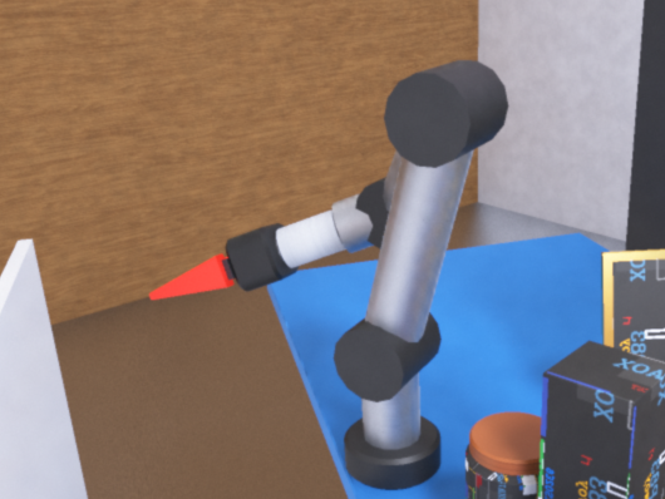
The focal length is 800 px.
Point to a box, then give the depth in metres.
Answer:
(605, 444), 0.545 metres

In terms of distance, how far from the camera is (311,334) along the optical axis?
110.1 cm

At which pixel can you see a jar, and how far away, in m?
(503,483), 0.628 m

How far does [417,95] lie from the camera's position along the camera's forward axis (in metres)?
0.614

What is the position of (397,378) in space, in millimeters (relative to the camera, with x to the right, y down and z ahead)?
(58, 115, 710)

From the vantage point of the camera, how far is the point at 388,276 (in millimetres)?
697

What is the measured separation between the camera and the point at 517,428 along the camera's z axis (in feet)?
2.185

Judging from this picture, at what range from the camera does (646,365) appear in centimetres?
56.5

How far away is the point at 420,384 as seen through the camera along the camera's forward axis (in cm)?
94.7

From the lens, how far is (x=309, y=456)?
2302 mm

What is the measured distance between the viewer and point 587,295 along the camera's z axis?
1164 millimetres
